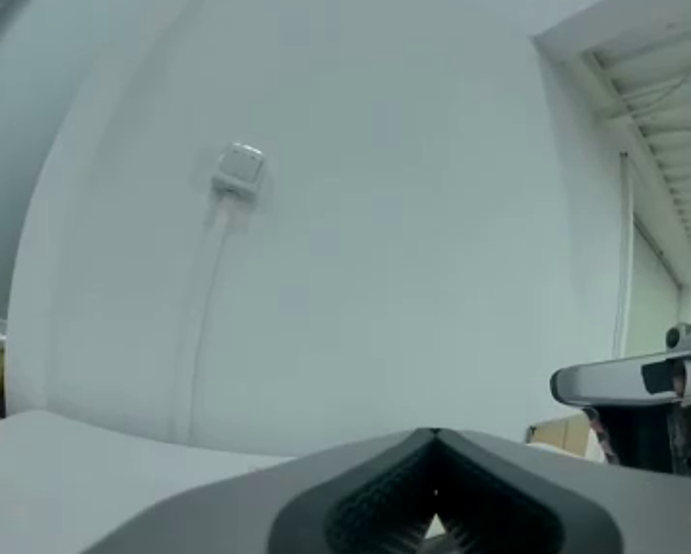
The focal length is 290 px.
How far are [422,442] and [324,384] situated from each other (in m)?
0.567

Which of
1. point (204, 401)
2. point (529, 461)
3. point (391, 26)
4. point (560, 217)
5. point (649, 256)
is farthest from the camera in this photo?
point (649, 256)

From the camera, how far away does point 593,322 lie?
104.8cm

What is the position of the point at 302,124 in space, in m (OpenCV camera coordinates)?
(-0.106, -0.335, 0.630)

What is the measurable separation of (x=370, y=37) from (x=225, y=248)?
0.666m

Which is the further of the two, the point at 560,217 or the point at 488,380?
the point at 560,217

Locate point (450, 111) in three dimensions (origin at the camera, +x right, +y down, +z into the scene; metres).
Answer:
(0.287, -0.504, 0.770)

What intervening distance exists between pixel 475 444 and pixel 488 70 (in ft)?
3.916

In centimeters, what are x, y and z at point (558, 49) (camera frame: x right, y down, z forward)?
(93.8, -114.2, 95.2)

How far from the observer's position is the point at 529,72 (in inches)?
36.73

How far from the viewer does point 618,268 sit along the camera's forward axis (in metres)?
1.190

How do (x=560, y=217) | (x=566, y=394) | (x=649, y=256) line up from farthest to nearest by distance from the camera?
(x=649, y=256) → (x=560, y=217) → (x=566, y=394)

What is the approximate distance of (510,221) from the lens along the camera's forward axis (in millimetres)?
839

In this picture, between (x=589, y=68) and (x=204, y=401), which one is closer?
(x=204, y=401)

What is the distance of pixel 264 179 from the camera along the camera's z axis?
606 mm

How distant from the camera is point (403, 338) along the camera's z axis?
696mm

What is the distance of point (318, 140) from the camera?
64.2cm

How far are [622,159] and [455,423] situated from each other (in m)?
2.042

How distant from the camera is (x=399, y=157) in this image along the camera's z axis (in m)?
0.707

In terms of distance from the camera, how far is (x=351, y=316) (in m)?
0.654

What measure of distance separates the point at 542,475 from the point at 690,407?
0.184 meters

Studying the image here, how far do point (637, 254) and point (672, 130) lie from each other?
114.5 centimetres

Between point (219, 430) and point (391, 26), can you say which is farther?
point (391, 26)
